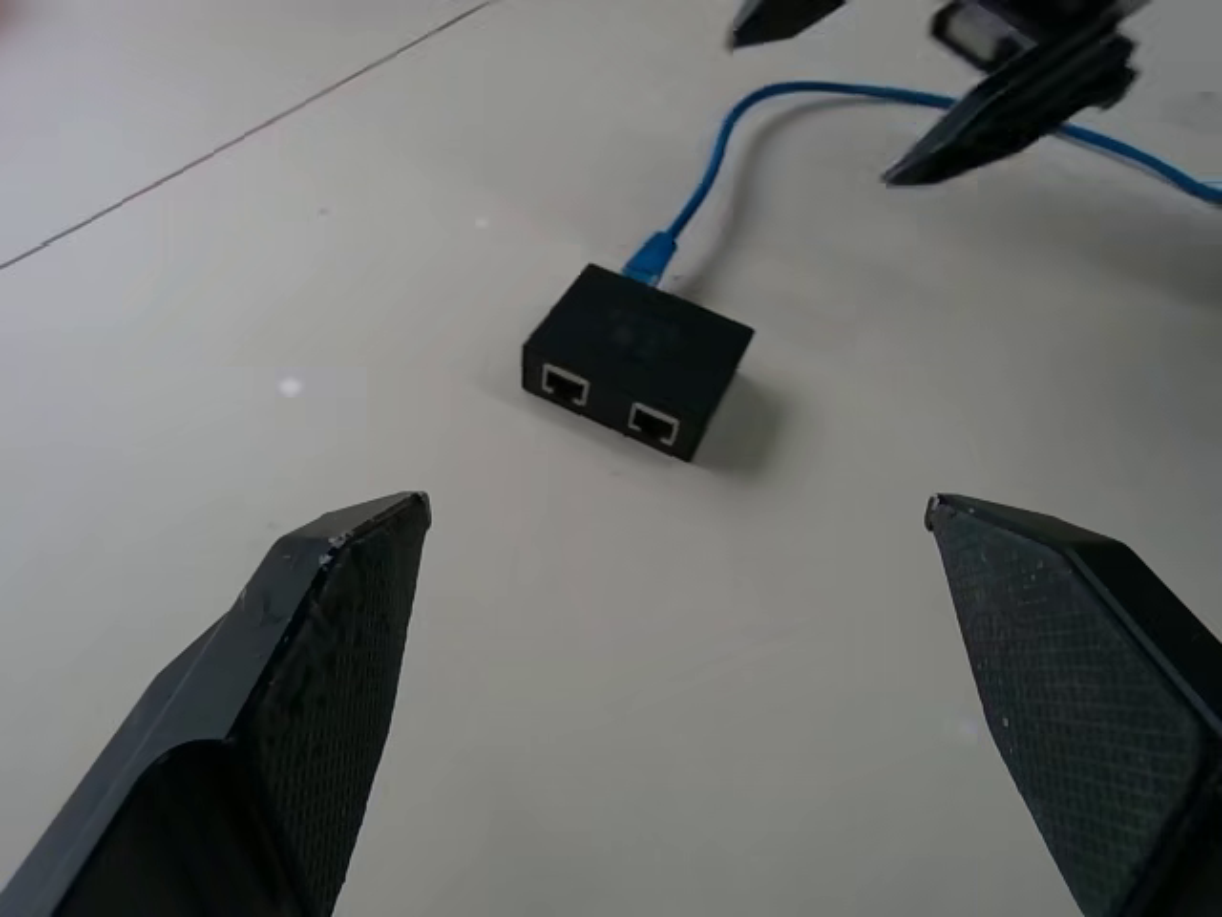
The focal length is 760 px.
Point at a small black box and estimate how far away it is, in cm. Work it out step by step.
Location: (625, 354)
Edges: (547, 318), (721, 396)
Size in pixels = sqrt((721 - 547)^2 + (396 - 318)^2) = 191 px
Actual size ≈ 5.3 cm
Distance = focal length * actual size / size in pixels = 760 * 5.3 / 191 = 21.1 cm
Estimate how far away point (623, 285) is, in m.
0.222
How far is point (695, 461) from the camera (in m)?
0.212
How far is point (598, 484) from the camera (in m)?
0.204
